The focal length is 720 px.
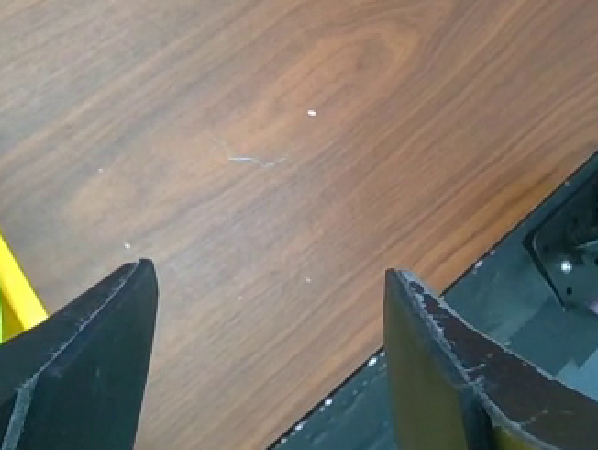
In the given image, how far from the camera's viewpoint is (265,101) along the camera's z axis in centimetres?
46.8

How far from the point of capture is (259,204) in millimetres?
465

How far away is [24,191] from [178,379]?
142mm

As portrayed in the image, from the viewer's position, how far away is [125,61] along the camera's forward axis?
1.402 ft

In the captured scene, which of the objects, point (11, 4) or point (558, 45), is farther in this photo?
point (558, 45)

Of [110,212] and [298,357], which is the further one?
[298,357]

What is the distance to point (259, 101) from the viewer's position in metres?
0.466

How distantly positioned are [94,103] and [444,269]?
0.274 metres

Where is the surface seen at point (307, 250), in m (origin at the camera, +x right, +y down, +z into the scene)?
(0.005, 0.016, 0.480)

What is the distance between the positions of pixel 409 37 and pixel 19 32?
0.272 meters

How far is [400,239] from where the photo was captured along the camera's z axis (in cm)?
51.3

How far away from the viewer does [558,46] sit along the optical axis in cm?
58.9

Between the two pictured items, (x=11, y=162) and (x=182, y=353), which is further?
(x=182, y=353)

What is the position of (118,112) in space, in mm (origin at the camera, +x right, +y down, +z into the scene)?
(-108, -67, 425)

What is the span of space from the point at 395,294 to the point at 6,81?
13.22 inches

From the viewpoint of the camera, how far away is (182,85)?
443 mm

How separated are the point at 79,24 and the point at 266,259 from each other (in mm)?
185

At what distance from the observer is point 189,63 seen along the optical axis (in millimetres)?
445

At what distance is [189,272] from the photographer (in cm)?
44.3

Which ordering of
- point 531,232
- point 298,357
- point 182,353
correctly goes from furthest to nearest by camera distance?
point 531,232, point 298,357, point 182,353

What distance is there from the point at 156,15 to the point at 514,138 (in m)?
0.296

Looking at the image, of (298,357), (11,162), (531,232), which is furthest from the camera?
(531,232)

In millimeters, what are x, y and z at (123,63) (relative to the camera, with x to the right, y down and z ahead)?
(-106, -98, 427)
